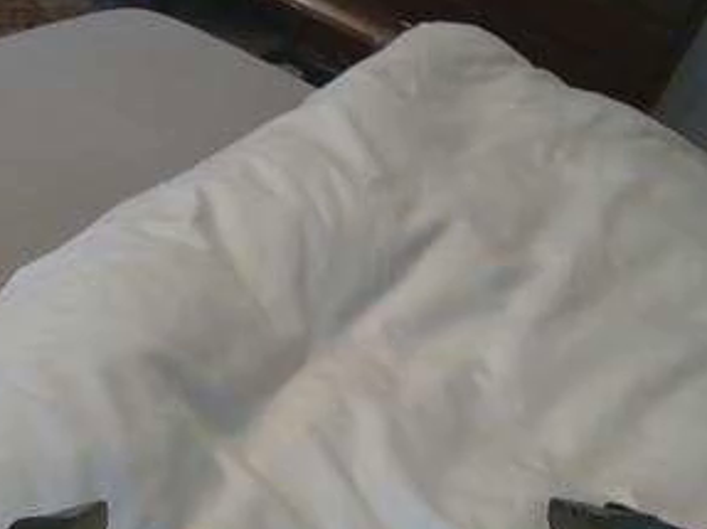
<question>Which of these is closer to the viewer: pixel (296, 262) or pixel (112, 271)? Reply in plain English.</question>
<answer>Out of pixel (296, 262) and pixel (112, 271), closest to the camera is pixel (112, 271).</answer>
<question>Can you tell if pixel (153, 407) is more than 0.53m away from the camera? (Y/N)</question>
<answer>N</answer>
<question>Estimate how far from the lens pixel (575, 345) is. (in m) Round it. Reply in plain English.</question>
<answer>The distance from the camera to pixel (575, 345) is 0.72m.</answer>
<question>Give me the range from the camera to pixel (461, 429). (in m) Round it. Reply in plain English.</question>
<answer>In this image, the depth of pixel (461, 429) is roughly 0.57m.</answer>
<question>What's the depth of pixel (580, 360) in this frame in m? Round it. Reply in plain English.</question>
<answer>The camera is separated from pixel (580, 360) by 0.70m.</answer>
<question>Is pixel (673, 377) less than 1.4m out from the lens? (Y/N)</question>
<answer>Y</answer>
